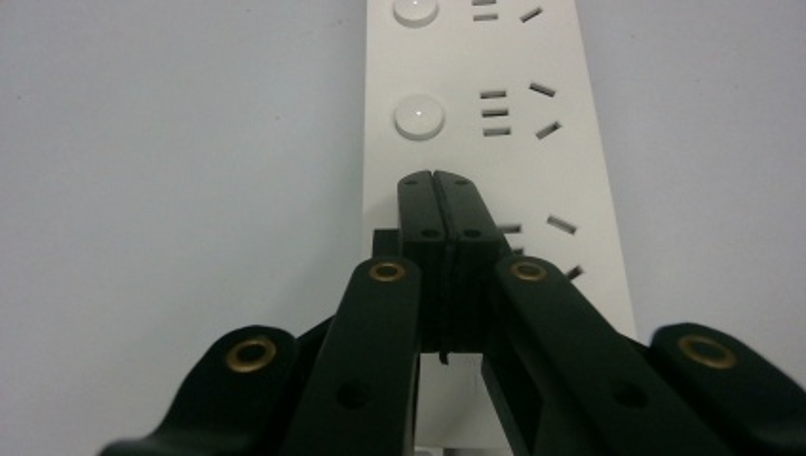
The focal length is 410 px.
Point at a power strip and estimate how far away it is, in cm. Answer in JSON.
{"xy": [481, 113], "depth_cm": 12.7}
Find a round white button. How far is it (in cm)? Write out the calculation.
Position in the image: (419, 111)
Endpoints: (394, 117), (443, 117)
Size in the image = 443 − 394 = 49 px
Actual size ≈ 1.5 cm
Depth = focal length × actual size ÷ size in the image = 410 × 1.5 ÷ 49 = 12.6 cm
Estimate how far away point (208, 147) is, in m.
0.171
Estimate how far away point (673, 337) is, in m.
0.062
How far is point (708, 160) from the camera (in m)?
0.145
